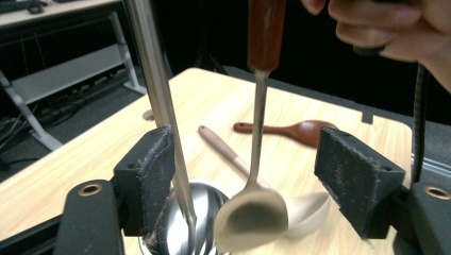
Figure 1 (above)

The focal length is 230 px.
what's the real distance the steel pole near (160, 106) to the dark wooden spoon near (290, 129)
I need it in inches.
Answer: 13.1
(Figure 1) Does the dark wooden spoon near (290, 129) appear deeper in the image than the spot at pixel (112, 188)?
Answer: yes
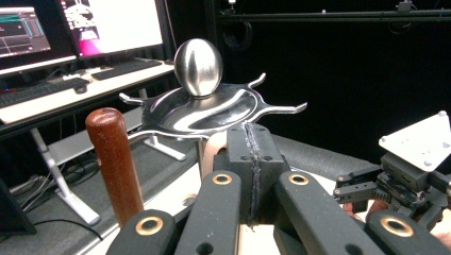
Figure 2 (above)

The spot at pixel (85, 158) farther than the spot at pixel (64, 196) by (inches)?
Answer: 17.9
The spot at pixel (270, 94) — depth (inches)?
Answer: 64.4
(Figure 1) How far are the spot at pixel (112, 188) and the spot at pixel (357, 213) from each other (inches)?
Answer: 3.1
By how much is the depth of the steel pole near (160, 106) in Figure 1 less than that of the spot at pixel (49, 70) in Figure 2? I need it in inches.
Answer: 45.9
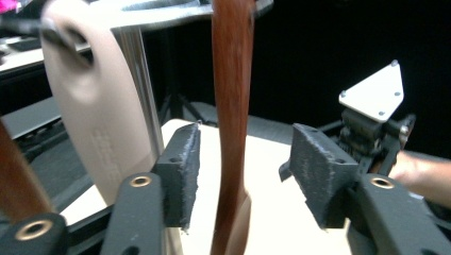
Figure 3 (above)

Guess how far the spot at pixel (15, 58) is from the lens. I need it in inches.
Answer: 39.5
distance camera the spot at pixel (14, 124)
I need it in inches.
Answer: 53.7
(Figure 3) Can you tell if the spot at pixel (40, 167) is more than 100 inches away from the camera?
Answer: no
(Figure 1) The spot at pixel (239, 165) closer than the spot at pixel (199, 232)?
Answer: no
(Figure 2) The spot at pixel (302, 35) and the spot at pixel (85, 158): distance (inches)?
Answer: 76.8
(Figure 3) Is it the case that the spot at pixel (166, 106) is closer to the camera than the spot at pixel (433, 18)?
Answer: no
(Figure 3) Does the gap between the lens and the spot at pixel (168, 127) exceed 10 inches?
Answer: yes
